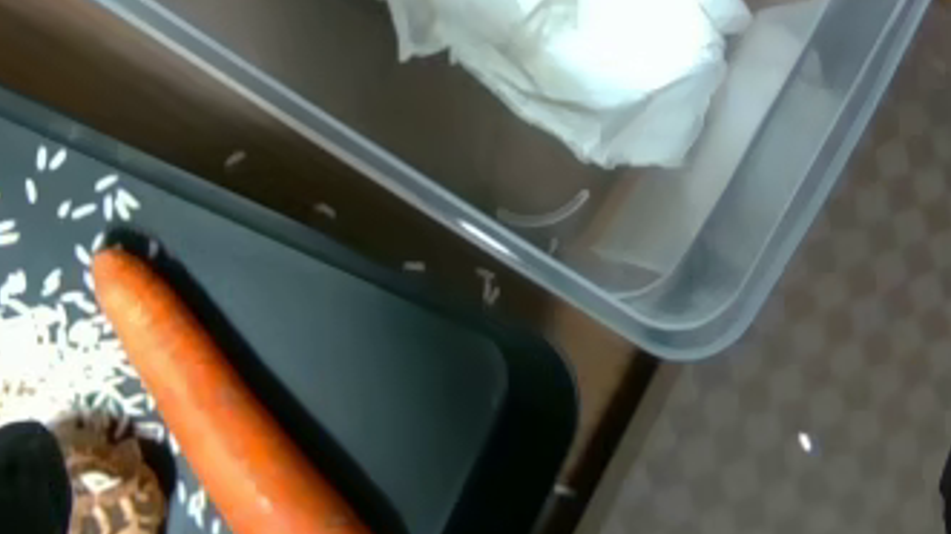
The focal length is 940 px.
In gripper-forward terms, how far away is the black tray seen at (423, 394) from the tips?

around 0.154 m

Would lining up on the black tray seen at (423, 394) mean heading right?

no

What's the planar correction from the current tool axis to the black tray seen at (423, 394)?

left 0.028 m, down 0.123 m

